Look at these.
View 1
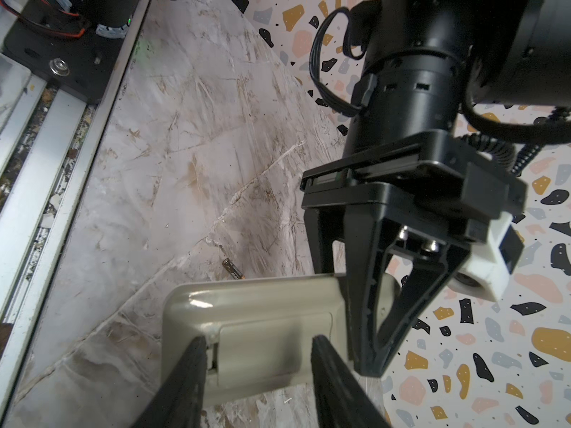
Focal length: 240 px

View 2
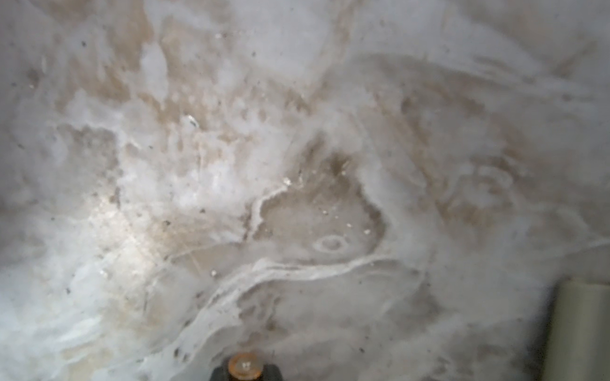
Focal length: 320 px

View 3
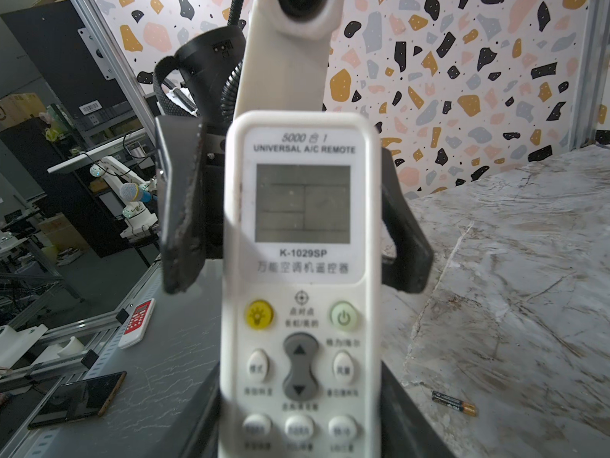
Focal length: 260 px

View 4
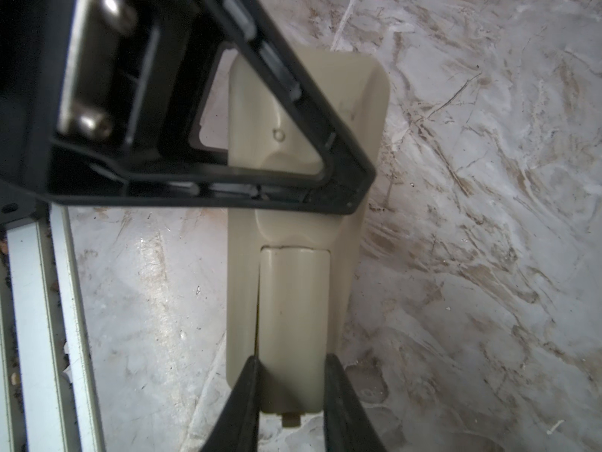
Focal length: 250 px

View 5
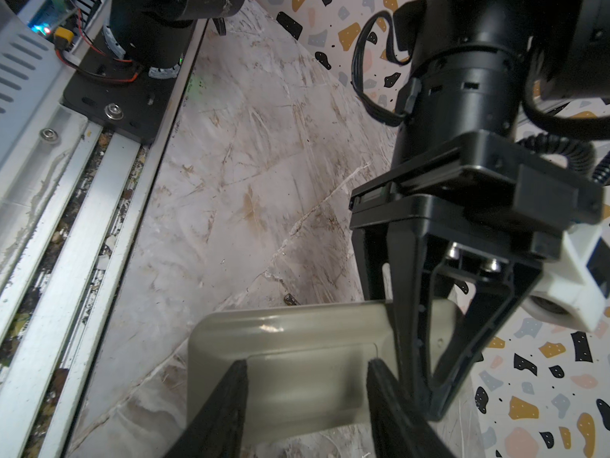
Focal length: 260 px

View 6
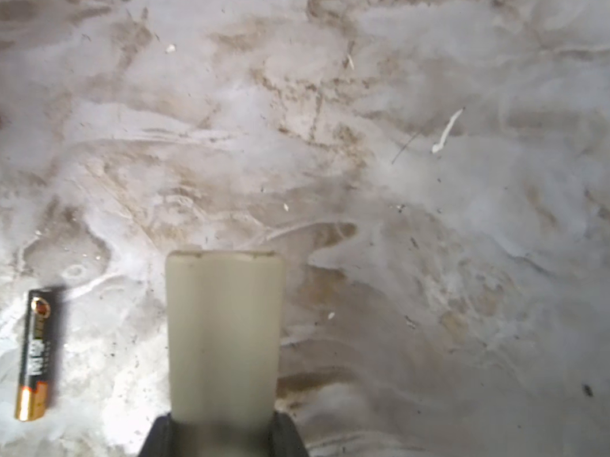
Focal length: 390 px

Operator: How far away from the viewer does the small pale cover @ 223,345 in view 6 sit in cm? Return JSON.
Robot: {"result_cm": 8.0}
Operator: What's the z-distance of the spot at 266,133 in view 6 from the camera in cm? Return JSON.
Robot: {"result_cm": 15.0}
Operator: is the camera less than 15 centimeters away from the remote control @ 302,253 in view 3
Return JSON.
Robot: {"result": true}
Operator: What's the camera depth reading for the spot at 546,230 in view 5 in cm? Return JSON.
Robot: {"result_cm": 9.5}
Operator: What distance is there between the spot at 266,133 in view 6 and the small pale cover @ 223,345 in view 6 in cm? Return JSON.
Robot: {"result_cm": 9.0}
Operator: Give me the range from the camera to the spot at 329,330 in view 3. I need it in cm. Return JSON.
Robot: {"result_cm": 7.6}
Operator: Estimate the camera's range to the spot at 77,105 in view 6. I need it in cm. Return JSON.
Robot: {"result_cm": 14.1}
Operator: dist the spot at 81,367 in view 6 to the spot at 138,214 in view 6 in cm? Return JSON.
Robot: {"result_cm": 5.8}
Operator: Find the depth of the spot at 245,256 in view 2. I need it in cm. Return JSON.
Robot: {"result_cm": 8.8}
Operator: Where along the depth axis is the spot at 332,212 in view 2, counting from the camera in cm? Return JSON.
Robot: {"result_cm": 9.2}
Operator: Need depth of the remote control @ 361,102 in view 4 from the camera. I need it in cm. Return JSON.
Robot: {"result_cm": 7.2}
